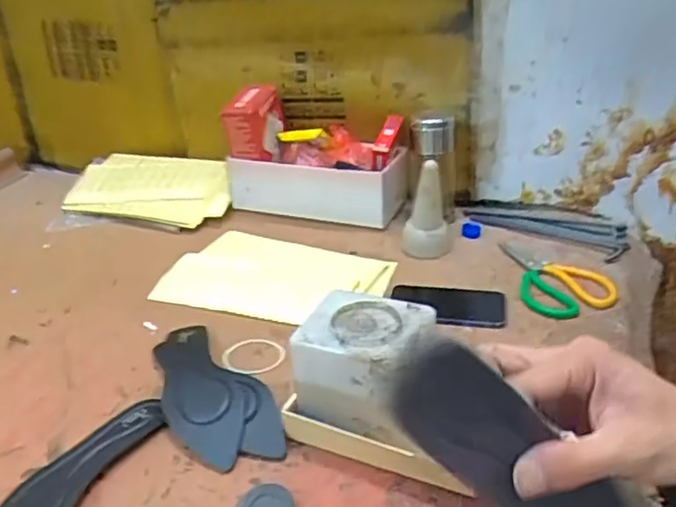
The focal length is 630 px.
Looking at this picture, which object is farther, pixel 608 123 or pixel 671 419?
pixel 608 123

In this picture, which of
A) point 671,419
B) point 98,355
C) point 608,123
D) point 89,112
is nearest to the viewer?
point 671,419

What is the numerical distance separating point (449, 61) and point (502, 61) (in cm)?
8.0

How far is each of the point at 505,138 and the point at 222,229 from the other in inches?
19.39

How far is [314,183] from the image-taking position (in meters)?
1.02

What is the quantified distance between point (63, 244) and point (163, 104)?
359mm

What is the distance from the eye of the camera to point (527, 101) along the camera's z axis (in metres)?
0.99

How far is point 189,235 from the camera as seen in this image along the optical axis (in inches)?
41.73

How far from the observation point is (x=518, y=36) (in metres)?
0.95

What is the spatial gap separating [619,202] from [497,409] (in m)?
0.79

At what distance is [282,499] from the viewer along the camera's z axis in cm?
55.7

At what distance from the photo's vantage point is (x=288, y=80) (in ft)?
3.59

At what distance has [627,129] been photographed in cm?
97.1

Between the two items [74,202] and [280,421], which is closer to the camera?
[280,421]

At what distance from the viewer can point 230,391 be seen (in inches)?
26.07

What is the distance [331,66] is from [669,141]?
0.53m

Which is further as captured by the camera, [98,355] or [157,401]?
[98,355]

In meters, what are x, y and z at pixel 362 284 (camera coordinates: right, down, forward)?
(0.034, 0.044, 0.894)

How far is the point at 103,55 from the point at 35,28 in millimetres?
134

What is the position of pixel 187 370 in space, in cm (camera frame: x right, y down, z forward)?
(-17.2, 13.4, 70.5)

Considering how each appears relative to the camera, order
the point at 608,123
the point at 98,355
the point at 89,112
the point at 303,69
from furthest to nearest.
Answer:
the point at 89,112 → the point at 303,69 → the point at 608,123 → the point at 98,355

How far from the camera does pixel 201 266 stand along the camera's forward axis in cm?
93.3

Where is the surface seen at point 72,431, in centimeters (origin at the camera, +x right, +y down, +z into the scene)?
(-29.1, 19.5, 66.7)
